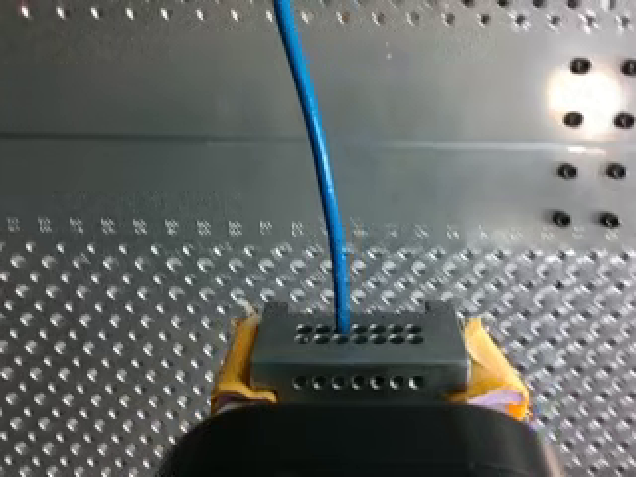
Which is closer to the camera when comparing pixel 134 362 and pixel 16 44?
pixel 16 44

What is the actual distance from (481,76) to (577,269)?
0.140 metres

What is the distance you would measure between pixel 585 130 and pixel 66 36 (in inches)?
12.19

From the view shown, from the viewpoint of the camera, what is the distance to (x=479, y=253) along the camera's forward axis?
1.249ft

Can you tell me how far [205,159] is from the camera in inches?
14.71

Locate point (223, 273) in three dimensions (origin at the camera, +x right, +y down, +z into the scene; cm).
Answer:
(-6.1, 2.3, 39.3)

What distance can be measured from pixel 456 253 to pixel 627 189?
11.1 centimetres

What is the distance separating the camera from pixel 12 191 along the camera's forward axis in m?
0.386

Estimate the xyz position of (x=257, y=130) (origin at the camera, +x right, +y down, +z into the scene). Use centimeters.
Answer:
(-3.6, -6.5, 36.6)

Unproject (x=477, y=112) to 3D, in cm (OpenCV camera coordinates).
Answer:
(9.6, -7.6, 35.7)

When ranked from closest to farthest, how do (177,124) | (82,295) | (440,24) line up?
1. (440,24)
2. (177,124)
3. (82,295)

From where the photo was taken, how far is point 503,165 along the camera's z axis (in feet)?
1.196

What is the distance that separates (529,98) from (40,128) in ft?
0.963

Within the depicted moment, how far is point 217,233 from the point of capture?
15.21 inches

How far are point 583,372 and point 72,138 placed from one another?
364mm

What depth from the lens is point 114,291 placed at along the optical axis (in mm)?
402

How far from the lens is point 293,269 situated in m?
0.391

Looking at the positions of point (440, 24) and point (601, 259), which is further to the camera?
point (601, 259)

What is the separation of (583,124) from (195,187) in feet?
0.786

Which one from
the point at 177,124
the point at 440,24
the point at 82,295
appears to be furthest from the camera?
the point at 82,295

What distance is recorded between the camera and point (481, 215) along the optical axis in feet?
1.226

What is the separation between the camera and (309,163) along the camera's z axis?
37.1cm
